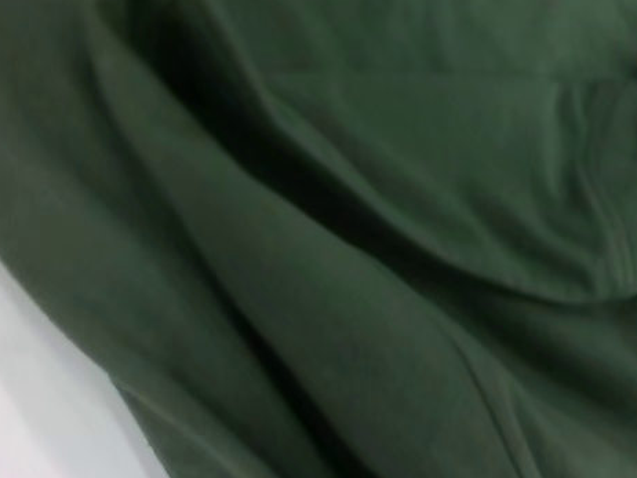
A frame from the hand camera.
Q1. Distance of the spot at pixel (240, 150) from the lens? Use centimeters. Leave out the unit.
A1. 24.2

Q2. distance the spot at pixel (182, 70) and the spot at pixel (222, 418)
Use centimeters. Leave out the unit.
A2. 9.9

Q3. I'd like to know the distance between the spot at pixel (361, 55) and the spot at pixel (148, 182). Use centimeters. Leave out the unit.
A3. 8.7

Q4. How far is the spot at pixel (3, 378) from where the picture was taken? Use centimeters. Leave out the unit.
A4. 19.3

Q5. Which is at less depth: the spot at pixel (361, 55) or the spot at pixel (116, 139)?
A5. spot at pixel (116, 139)

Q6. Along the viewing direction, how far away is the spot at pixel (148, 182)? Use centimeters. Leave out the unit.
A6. 22.0

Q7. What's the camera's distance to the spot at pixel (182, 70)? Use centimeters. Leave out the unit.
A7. 24.0

